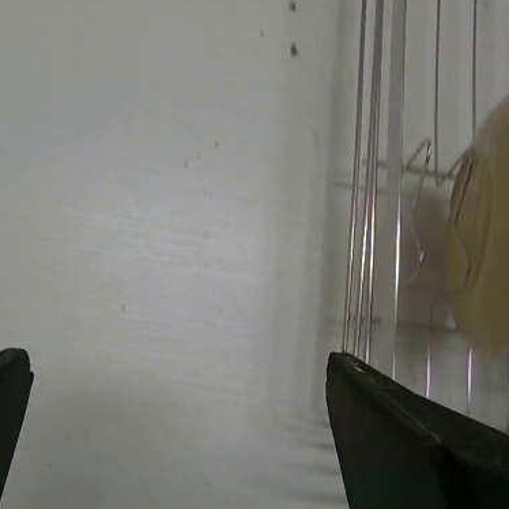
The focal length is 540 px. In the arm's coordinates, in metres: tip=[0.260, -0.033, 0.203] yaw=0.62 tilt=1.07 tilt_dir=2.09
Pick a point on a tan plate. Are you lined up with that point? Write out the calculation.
Tan plate: pixel (498, 223)
Spot straight below the gripper: (131, 382)
Gap right in the image ~ 0.178 m
Gap up in the image ~ 0.078 m
Image right, in the arm's axes = (cos(yaw), sin(yaw)) = (cos(0.62), sin(0.62)) = (0.814, 0.581)
Image up, in the arm's axes = (-sin(yaw), cos(yaw)) = (-0.581, 0.814)
Move = gap right * image right + gap up * image up = 0.178 * (0.814, 0.581) + 0.078 * (-0.581, 0.814) = (0.100, 0.167) m
Goal = tip + move = (0.260, -0.033) + (0.100, 0.167) = (0.360, 0.134) m
Length of the move = sqrt(0.100**2 + 0.167**2) = 0.195 m
Lined up (within 0.02 m)? 0.195 >= 0.02, so no
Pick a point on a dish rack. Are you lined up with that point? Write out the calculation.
Dish rack: pixel (451, 40)
Spot straight below the gripper: (131, 382)
Gap right in the image ~ 0.244 m
Gap up in the image ~ 0.267 m
Image right, in the arm's axes = (cos(yaw), sin(yaw)) = (cos(0.62), sin(0.62)) = (0.814, 0.581)
Image up, in the arm's axes = (-sin(yaw), cos(yaw)) = (-0.581, 0.814)
Move = gap right * image right + gap up * image up = 0.244 * (0.814, 0.581) + 0.267 * (-0.581, 0.814) = (0.043, 0.359) m
Goal = tip + move = (0.260, -0.033) + (0.043, 0.359) = (0.303, 0.326) m
Length of the move = sqrt(0.043**2 + 0.359**2) = 0.362 m
Lined up (within 0.02 m)? 0.362 >= 0.02, so no
